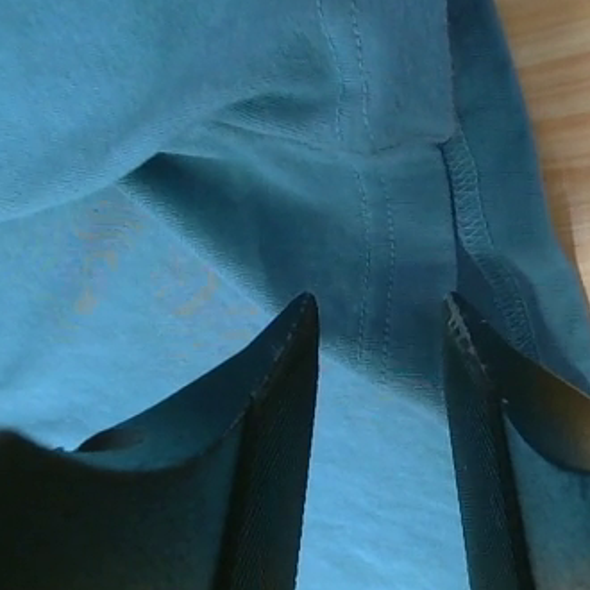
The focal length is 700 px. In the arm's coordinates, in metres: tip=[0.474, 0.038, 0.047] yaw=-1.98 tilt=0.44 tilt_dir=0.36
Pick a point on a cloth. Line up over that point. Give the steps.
Cloth: at (168, 75)
Going straight down, the gripper lands at: (405, 257)
Error right in the image ≈ -0.051 m
Error up in the image ≈ 0.043 m
Image right, in the arm's axes = (cos(yaw), sin(yaw)) = (cos(-1.98), sin(-1.98)) = (-0.398, -0.917)
Image up, in the arm's axes = (-sin(yaw), cos(yaw)) = (0.917, -0.398)
Move = error right · image right + error up · image up = -0.051 · (-0.398, -0.917) + 0.043 · (0.917, -0.398) = (0.060, 0.030) m
Target = tip + move = (0.474, 0.038) + (0.060, 0.030) = (0.534, 0.068) m
Distance to move = √(0.060² + 0.030²) = 0.067 m
Lined up before moving (within 0.02 m)? 0.067 ≥ 0.02, so no
